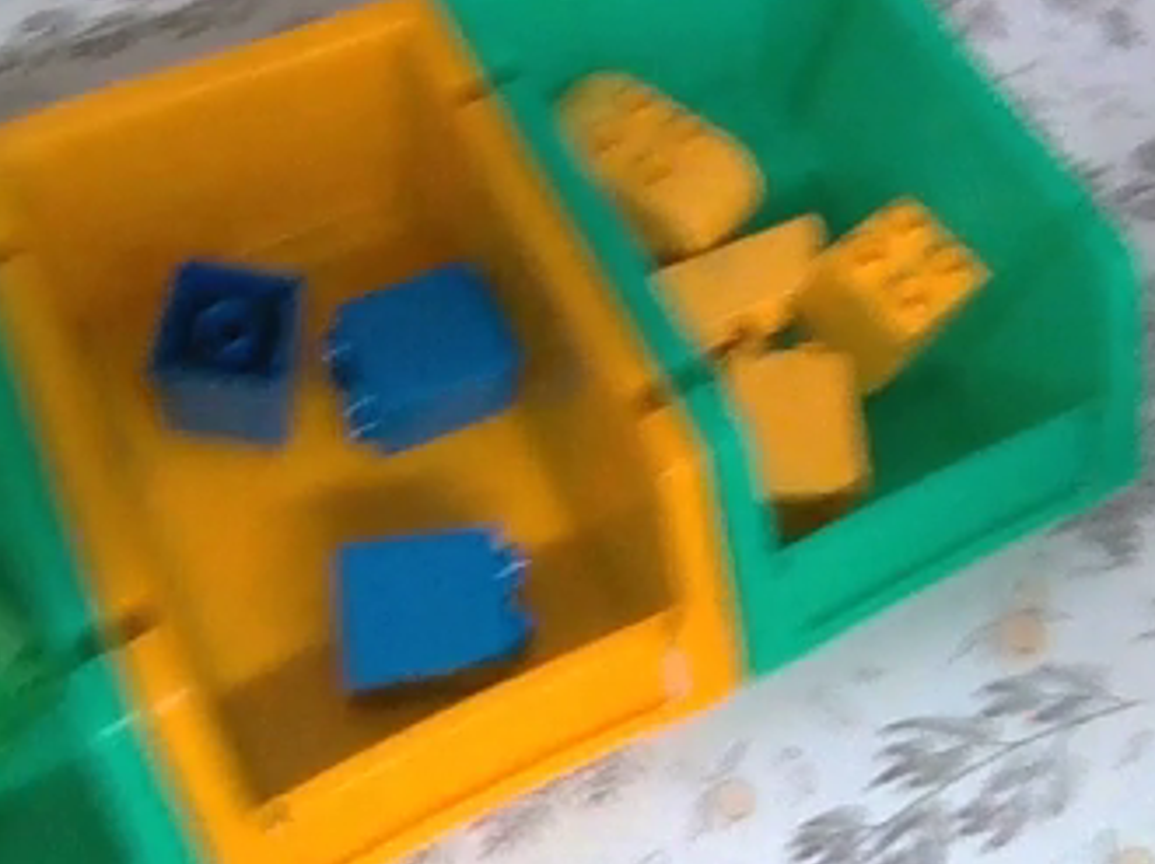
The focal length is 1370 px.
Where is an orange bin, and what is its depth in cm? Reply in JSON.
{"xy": [341, 155], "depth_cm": 36.7}
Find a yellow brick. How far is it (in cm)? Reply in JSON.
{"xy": [887, 288], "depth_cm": 35.3}
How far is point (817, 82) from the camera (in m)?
0.403
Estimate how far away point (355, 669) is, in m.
0.300
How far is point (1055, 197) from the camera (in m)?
0.329
